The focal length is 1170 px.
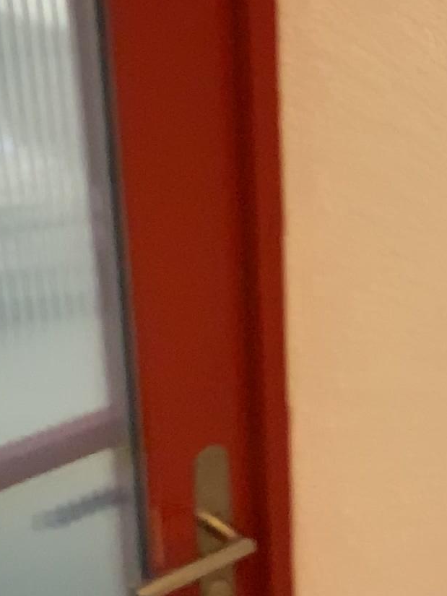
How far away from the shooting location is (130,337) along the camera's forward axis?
1.02 m

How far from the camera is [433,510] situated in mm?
971

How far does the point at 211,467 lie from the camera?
1.12m

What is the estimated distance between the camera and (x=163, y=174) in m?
0.97

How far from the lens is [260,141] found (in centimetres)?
101

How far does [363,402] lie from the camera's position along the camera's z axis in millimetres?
1007

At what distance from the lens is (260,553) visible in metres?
1.17

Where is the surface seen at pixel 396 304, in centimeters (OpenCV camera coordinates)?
(14, 1, 93)

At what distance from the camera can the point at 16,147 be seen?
6.76 feet

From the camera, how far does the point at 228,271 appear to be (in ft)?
3.44
